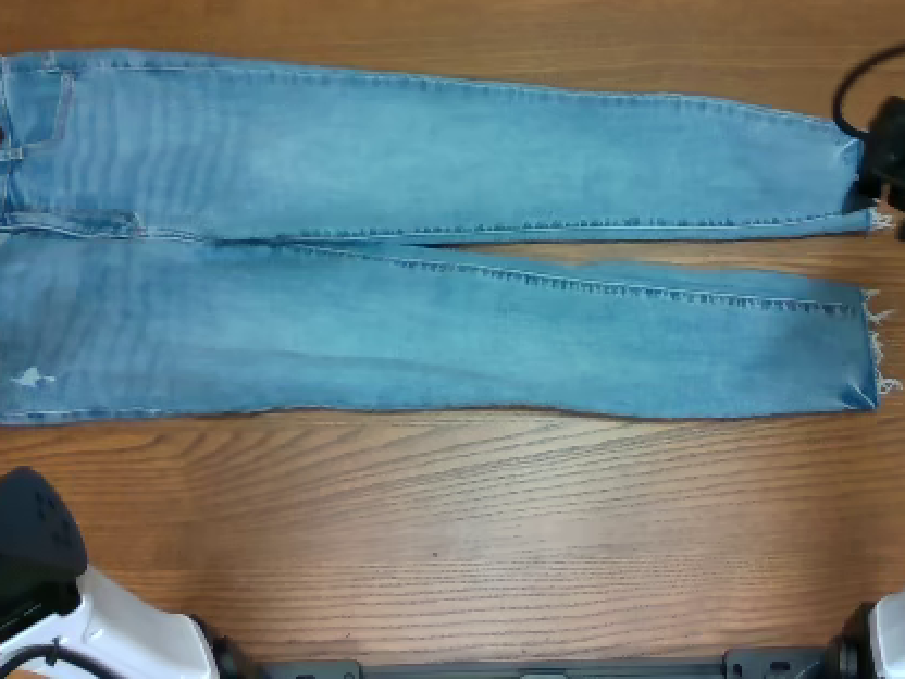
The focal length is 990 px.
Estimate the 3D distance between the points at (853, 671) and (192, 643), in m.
0.458
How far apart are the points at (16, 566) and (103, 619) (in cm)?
14.5
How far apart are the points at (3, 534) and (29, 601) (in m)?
0.073
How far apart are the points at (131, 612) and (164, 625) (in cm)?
4.9
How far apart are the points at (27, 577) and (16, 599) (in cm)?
2.8
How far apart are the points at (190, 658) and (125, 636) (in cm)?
9.0
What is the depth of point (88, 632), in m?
0.538
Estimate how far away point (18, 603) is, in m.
0.477
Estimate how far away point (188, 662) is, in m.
0.648
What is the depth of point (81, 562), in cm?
49.9
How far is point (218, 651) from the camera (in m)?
0.700
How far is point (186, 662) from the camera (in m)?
0.646
